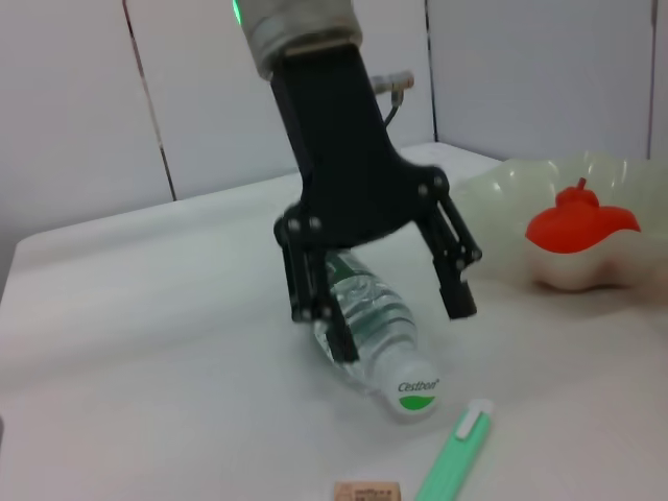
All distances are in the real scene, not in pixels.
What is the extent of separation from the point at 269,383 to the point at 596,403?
0.20 m

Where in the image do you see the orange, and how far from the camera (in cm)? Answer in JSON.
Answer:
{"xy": [579, 223], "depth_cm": 45.2}

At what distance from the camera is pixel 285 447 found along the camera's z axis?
35.9cm

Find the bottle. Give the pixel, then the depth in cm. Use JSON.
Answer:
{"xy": [371, 338], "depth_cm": 36.8}

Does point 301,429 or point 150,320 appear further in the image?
point 150,320

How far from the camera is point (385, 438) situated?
0.35m

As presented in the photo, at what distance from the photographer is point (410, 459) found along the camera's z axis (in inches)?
13.23

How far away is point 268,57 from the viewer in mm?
310

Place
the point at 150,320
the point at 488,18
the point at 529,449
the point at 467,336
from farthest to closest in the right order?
the point at 488,18 > the point at 150,320 > the point at 467,336 > the point at 529,449

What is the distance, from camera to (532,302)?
0.47m

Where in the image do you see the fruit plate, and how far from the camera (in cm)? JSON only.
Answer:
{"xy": [522, 199], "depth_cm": 57.4}

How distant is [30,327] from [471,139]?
601 mm

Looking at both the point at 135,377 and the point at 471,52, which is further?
the point at 471,52

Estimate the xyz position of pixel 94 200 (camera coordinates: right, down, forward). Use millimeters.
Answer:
(-321, -67, 830)

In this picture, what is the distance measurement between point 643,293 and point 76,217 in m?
0.68

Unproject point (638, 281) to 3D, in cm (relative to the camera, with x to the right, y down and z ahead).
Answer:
(21.6, 2.1, 46.2)

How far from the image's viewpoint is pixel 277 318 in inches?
19.84

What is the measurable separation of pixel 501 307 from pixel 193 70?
54.0 cm

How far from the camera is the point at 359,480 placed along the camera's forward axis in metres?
0.33

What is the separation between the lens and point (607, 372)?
0.38 metres
